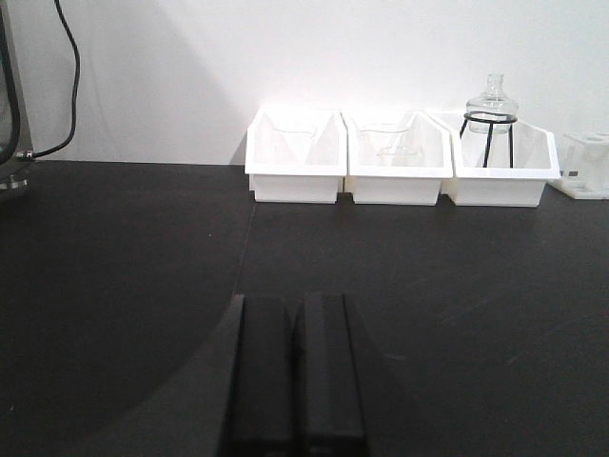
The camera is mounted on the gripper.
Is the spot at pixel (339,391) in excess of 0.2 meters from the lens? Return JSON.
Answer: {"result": false}
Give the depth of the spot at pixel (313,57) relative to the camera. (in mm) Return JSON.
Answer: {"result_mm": 868}
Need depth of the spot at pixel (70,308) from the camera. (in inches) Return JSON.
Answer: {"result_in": 18.2}
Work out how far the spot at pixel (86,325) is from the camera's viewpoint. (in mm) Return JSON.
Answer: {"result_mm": 439}
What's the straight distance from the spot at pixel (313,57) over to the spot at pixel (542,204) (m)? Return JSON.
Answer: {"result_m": 0.464}
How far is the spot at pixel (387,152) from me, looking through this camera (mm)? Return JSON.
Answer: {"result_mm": 801}
